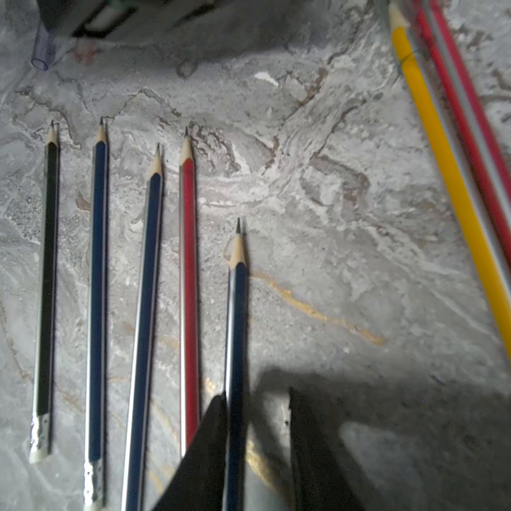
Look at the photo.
Measured along the approach axis, the fingertips are short of the bare dark blue pencil located at (238, 310) by 0.027 m.
The lateral correction needed for the bare dark blue pencil located at (238, 310) is to the left.
To line the gripper up with the bare dark blue pencil located at (238, 310) in its own frame, it must move 0.019 m up.
